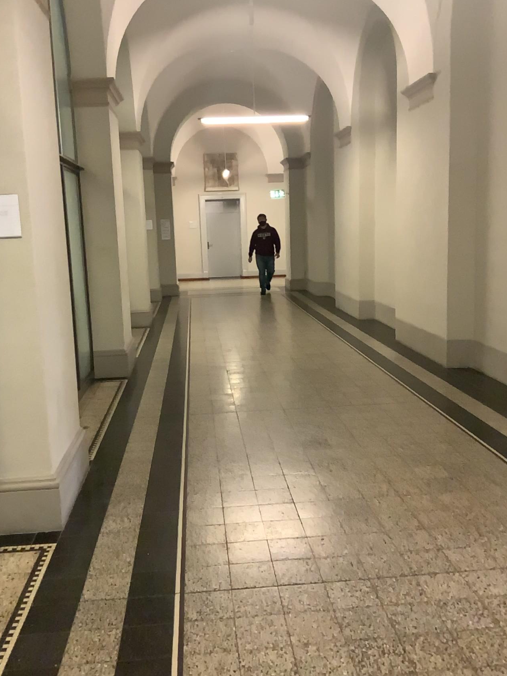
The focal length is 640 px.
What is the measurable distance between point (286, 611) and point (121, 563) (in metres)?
0.84

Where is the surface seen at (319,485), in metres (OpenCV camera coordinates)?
(0.39, 0.87, 3.81)

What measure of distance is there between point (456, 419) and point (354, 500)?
161 centimetres

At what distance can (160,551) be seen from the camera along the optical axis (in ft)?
10.1

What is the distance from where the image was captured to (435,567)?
289cm

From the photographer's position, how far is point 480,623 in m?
2.49

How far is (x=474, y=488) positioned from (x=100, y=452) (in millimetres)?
2433

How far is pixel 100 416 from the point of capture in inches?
183

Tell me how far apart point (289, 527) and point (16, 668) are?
1.44 meters

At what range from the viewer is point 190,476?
3981 mm

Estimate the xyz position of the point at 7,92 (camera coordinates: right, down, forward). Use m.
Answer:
(-1.17, -1.17, 2.99)

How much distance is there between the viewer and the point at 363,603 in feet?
8.69

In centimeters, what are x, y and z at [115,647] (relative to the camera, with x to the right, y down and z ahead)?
(-52, 115, 242)

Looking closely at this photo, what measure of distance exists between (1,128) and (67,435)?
172 centimetres

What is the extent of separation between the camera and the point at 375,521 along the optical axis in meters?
3.33

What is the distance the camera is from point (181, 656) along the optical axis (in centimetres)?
237

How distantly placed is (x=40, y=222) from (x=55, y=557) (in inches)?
64.5

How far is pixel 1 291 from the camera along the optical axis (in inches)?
125
